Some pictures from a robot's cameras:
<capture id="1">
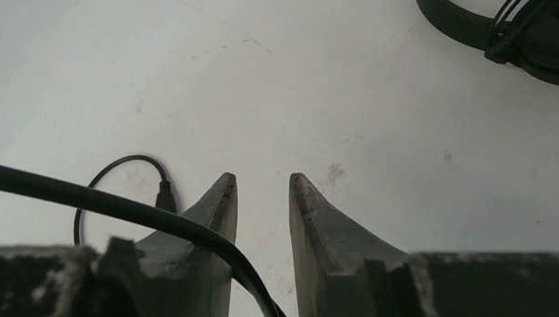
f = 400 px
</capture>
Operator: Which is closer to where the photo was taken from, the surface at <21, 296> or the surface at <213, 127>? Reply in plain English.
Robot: Of the surface at <21, 296> and the surface at <213, 127>, the camera is closer to the surface at <21, 296>.
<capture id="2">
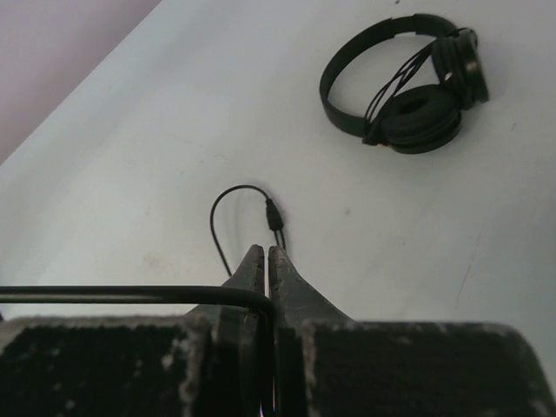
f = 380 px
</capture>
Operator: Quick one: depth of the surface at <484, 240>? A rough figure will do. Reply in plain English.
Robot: The estimated depth of the surface at <484, 240> from the camera is 0.30 meters.
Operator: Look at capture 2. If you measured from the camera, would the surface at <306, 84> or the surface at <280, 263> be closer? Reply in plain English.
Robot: Of the surface at <306, 84> and the surface at <280, 263>, the camera is closer to the surface at <280, 263>.
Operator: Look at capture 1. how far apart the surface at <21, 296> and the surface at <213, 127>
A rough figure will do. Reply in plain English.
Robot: The direct distance between the surface at <21, 296> and the surface at <213, 127> works out to 0.27 meters.
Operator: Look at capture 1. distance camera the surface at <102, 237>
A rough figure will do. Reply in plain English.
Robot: The depth of the surface at <102, 237> is 0.28 meters.
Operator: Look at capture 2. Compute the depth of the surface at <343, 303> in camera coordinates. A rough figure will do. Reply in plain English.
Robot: The surface at <343, 303> lies at roughly 0.32 meters from the camera.
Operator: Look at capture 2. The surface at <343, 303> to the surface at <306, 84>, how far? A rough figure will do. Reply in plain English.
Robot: The vector from the surface at <343, 303> to the surface at <306, 84> has a length of 0.27 meters.
